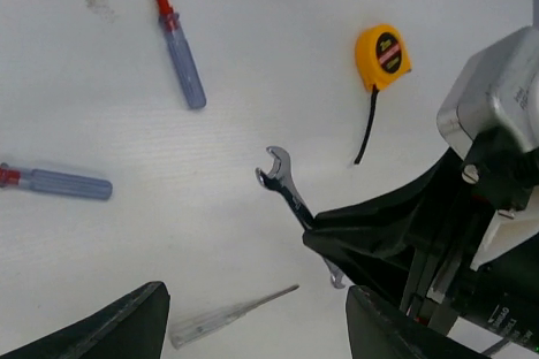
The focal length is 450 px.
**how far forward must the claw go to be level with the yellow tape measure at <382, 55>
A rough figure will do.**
13 in.

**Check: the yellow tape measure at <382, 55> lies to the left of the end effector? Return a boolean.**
False

